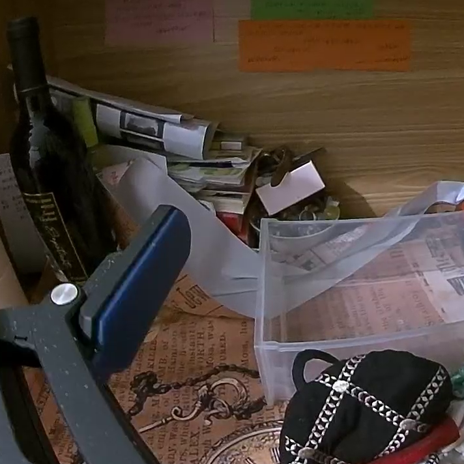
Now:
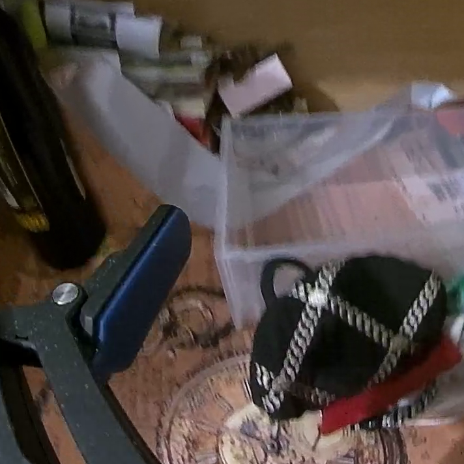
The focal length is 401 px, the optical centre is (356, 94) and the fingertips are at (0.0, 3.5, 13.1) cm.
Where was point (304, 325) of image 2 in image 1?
[328, 406]
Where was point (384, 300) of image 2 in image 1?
[397, 386]
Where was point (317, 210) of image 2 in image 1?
[345, 305]
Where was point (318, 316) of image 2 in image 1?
[340, 399]
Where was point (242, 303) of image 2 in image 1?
[274, 385]
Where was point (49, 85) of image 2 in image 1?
[100, 180]
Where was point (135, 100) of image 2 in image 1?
[179, 197]
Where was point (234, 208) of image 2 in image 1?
[270, 299]
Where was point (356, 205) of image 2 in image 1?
[381, 300]
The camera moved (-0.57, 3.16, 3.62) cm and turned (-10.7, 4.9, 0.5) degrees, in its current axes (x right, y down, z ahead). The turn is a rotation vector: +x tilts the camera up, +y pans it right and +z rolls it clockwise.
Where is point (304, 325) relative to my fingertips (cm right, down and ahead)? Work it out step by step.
Match in image 1: (328, 406)
Lens distortion: too large to triangulate
Estimated depth: about 16.6 cm
Right of the camera: about -2.5 cm
Down from the camera: about 10.9 cm
Offset = (right, down, depth) - fingertips = (-2.5, 10.9, 16.6) - (0.0, 3.5, 13.1) = (-2.5, 7.4, 3.5) cm
Between the fingers? no
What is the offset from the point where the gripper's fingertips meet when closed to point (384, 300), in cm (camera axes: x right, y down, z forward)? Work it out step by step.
Match in image 1: (397, 386)
Lens distortion: too large to triangulate
Estimated depth: about 18.1 cm
Right of the camera: about 1.4 cm
Down from the camera: about 10.3 cm
Offset = (right, down, depth) - fingertips = (1.4, 10.3, 18.1) - (0.0, 3.5, 13.1) = (1.4, 6.8, 5.0) cm
Between the fingers? no
